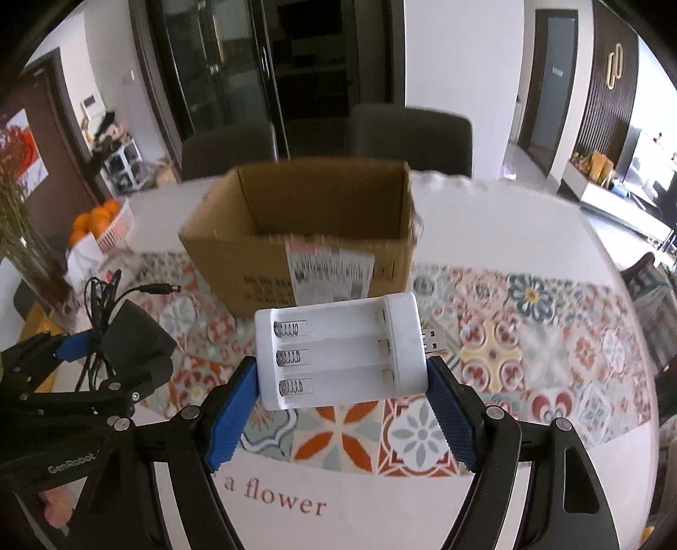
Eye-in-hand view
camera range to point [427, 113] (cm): 59
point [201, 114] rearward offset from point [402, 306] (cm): 114
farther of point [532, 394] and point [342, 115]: point [342, 115]
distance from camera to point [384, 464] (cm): 23
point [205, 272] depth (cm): 27
